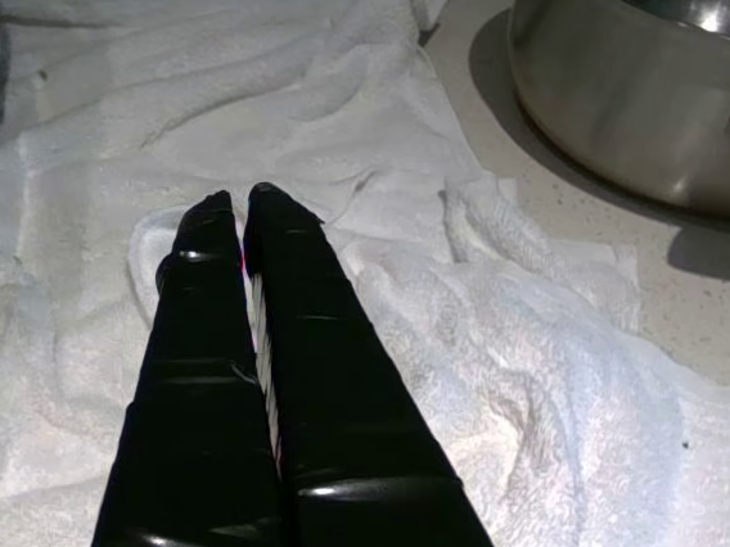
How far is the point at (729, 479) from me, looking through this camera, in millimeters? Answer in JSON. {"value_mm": 369}
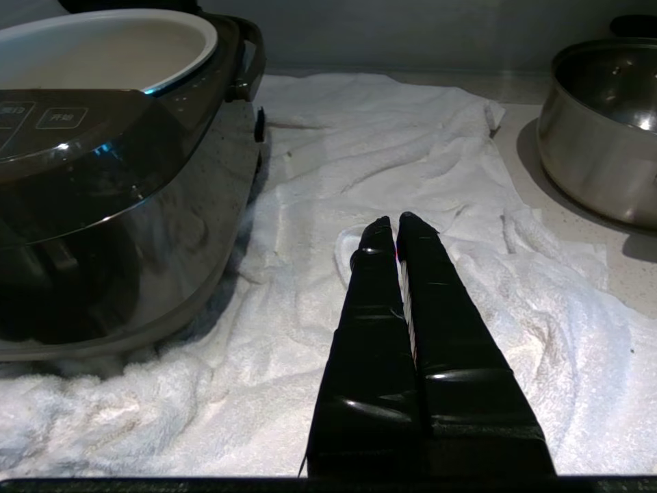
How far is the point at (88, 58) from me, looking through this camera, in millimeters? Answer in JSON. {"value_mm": 468}
